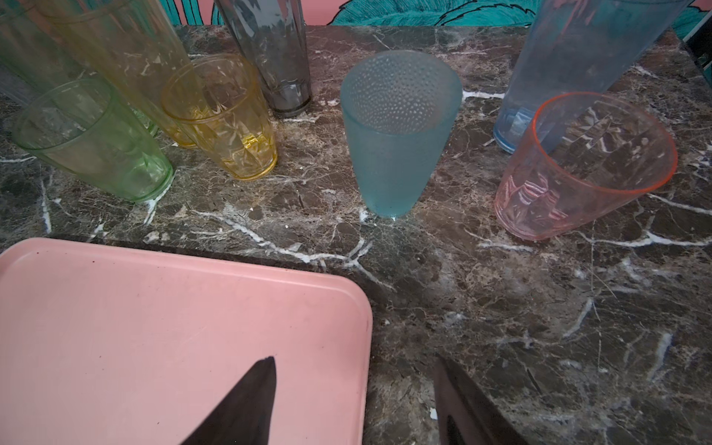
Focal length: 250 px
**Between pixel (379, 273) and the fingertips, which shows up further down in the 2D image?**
the fingertips

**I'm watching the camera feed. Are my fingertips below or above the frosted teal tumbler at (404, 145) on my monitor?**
below

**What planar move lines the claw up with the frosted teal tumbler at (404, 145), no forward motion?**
right: 34 millimetres; up: 61 millimetres

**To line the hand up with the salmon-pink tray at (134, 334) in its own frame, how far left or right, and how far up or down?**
left: 192 millimetres; down: 90 millimetres

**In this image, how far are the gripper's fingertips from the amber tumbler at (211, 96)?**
281 millimetres

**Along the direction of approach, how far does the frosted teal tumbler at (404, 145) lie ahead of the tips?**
98 millimetres

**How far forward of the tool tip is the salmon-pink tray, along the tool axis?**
100 millimetres

